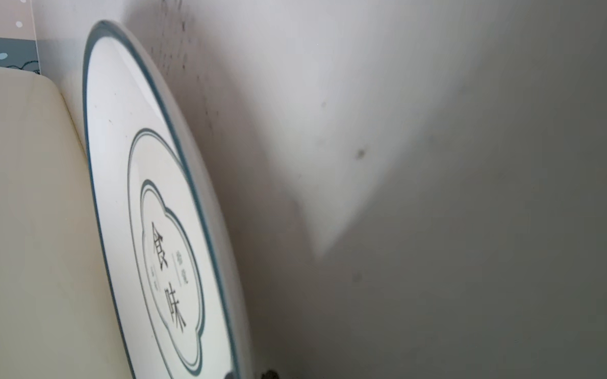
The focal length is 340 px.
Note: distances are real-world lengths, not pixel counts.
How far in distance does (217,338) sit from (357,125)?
8.1 cm

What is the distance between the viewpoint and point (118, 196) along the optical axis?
16.3 centimetres

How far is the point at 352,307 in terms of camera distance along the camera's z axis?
7.0 centimetres

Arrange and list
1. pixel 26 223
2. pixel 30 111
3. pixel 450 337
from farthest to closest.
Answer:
1. pixel 30 111
2. pixel 26 223
3. pixel 450 337

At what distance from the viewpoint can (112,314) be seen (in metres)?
0.20

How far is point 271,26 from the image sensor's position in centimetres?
7.2

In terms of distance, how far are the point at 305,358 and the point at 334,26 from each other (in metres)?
0.07

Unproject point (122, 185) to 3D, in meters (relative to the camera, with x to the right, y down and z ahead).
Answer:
(-0.088, -0.002, 0.155)

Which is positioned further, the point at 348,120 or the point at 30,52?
the point at 30,52

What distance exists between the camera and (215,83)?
0.09m

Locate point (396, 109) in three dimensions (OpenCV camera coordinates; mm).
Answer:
(14, -11, 55)

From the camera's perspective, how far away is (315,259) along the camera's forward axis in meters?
0.08

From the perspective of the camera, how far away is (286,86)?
2.85 inches

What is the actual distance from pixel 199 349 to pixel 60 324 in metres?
0.12

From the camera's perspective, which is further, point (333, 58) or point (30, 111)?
point (30, 111)

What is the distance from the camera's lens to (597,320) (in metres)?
0.04

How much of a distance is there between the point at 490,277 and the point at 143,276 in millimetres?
153

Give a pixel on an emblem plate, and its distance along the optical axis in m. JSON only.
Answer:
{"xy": [155, 208], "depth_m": 0.130}
